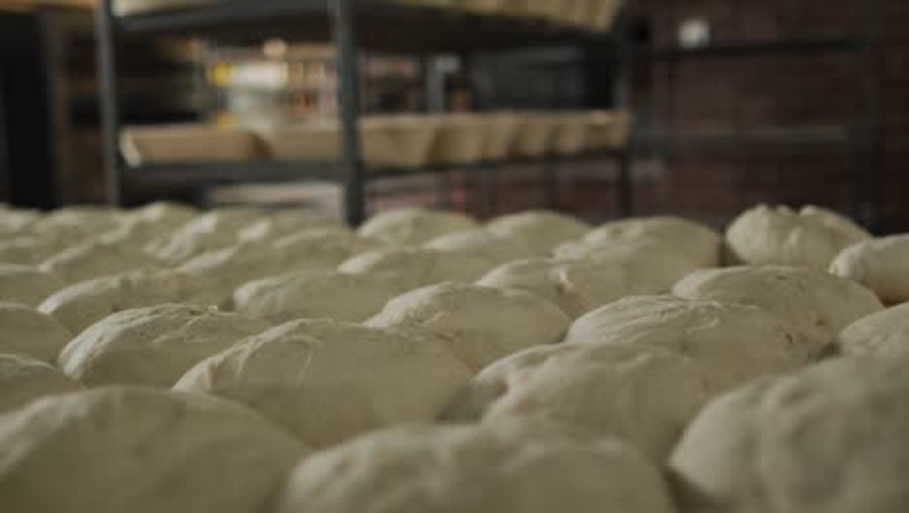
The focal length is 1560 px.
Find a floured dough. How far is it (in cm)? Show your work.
Location: (331, 379)
Endpoints: (183, 379), (467, 379)
Size in the image = 467 - 183 = 284 px
True size: about 17.0 cm
Distance from the camera = focal length * true size / size in the image = 1560 * 17.0 / 284 = 93.4 cm
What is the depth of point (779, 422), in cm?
77.5
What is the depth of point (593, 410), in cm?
85.5
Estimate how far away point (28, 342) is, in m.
1.107
